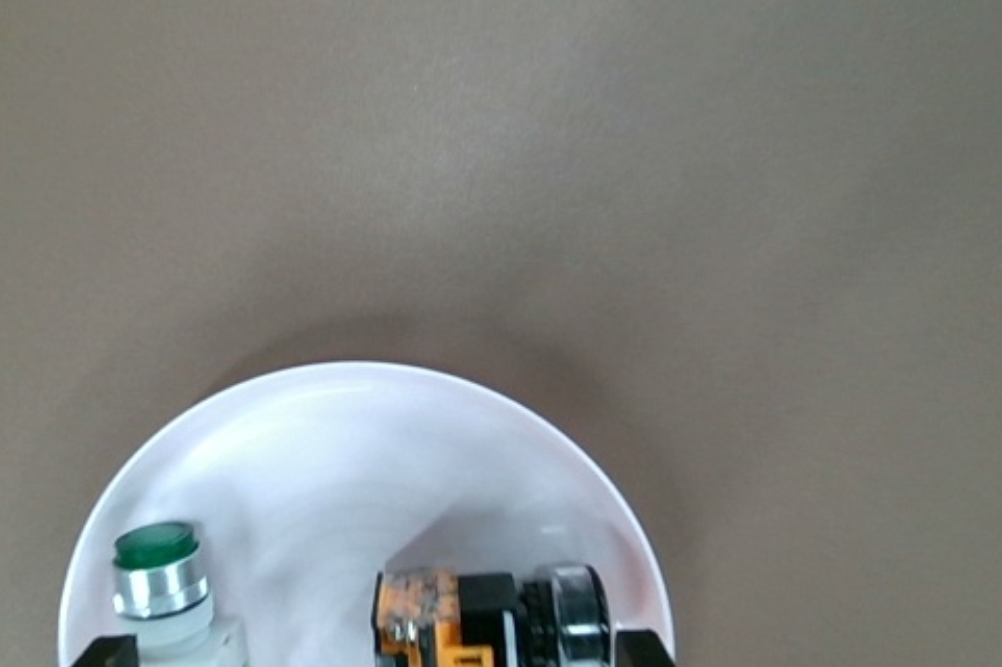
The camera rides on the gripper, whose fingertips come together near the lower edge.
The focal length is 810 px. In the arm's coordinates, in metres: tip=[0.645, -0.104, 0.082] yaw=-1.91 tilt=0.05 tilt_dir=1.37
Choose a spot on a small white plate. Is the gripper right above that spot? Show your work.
Small white plate: at (321, 476)
Going straight down, the gripper lands at: (406, 508)
Gap right in the picture ≈ -0.026 m
Gap up in the picture ≈ 0.011 m
Picture right, in the arm's axes = (cos(yaw), sin(yaw)) = (cos(-1.91), sin(-1.91)) = (-0.333, -0.943)
Picture up, in the arm's axes = (-sin(yaw), cos(yaw)) = (0.943, -0.333)
Move = gap right · picture right + gap up · picture up = -0.026 · (-0.333, -0.943) + 0.011 · (0.943, -0.333) = (0.019, 0.021) m
Goal = tip + move = (0.645, -0.104) + (0.019, 0.021) = (0.664, -0.083) m
Length of the move = √(0.019² + 0.021²) = 0.028 m
Lined up (within 0.02 m)? 0.028 ≥ 0.02, so no
